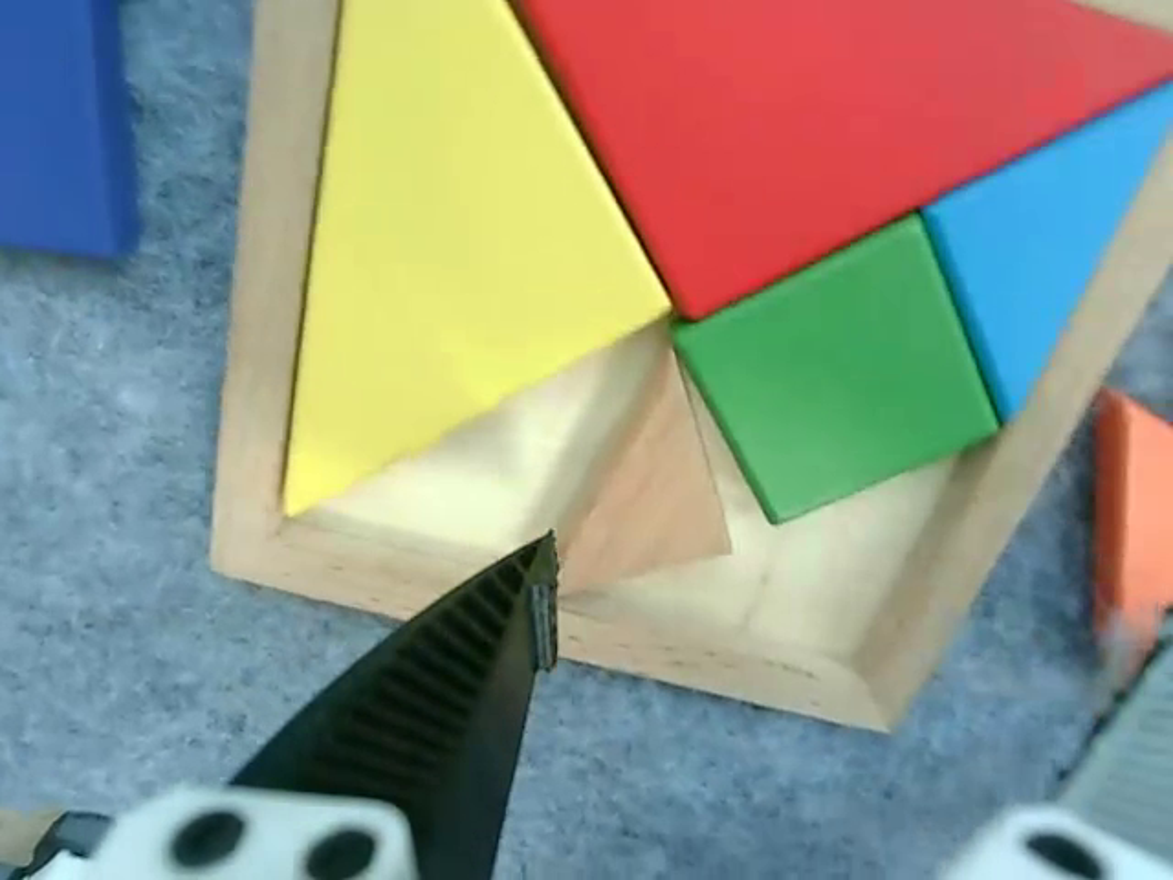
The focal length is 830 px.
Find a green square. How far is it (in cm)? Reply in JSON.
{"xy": [844, 369], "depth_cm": 11.7}
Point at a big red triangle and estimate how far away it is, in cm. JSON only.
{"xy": [809, 110], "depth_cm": 10.4}
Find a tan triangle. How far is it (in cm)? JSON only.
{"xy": [642, 499], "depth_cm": 12.9}
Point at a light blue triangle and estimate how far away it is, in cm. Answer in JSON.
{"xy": [1043, 222], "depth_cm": 10.9}
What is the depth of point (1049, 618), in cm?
14.2
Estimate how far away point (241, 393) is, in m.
0.123
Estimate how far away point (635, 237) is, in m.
0.111
